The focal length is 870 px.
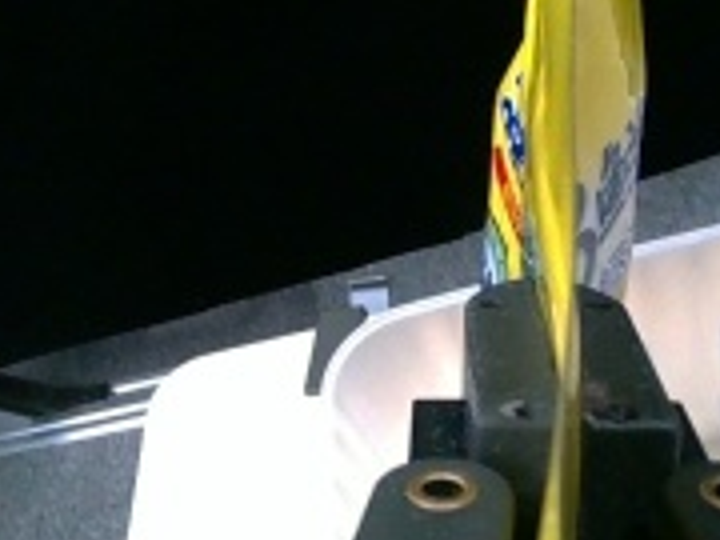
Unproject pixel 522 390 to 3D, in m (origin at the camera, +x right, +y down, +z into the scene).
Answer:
(0.015, 0.011, 0.081)

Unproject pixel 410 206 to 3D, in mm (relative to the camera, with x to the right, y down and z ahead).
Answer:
(60, -74, 1011)

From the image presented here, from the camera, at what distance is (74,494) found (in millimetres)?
1214

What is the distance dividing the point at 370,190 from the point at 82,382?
0.606m

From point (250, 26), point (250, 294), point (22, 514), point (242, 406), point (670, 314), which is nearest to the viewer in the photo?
point (670, 314)

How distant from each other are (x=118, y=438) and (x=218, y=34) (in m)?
0.648

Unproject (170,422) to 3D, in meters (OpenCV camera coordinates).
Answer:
(-0.080, 0.065, 0.383)

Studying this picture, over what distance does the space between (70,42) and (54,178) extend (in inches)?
6.65

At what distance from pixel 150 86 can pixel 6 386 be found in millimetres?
613

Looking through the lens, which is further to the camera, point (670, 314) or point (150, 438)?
point (150, 438)

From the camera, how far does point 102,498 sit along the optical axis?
119.4 cm

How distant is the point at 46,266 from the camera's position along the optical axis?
1.053m

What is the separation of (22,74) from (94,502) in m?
0.589

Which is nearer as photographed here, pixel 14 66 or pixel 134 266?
pixel 14 66

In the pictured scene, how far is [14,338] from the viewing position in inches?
44.76

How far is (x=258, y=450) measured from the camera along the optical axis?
357mm

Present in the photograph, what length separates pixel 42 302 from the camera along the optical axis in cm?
109.4

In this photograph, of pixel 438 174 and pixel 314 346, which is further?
pixel 438 174

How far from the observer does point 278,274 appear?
42.30 inches

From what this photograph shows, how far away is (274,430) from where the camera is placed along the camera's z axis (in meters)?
0.360

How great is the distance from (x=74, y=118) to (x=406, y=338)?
2.434 feet

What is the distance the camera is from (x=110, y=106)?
2.968 feet

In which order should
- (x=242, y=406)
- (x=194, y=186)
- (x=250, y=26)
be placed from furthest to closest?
(x=194, y=186) → (x=250, y=26) → (x=242, y=406)
